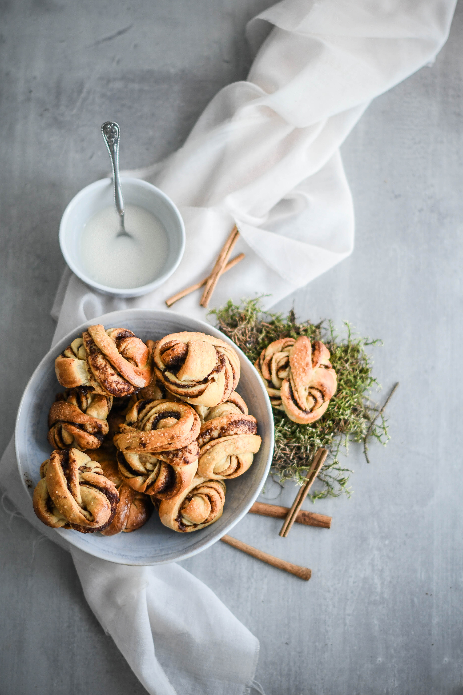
Let's figure out how wide the white ceramic dish seen at x=153, y=532 is.

About 25.4 centimeters.

I'm about to grab the bowl of cinnamon buns seen at x=144, y=436. How wide is it?

About 24.8 centimeters.

Sanity check: how long is the braided cinnamon knot bun seen at x=106, y=362 really?

About 9.0 centimeters.

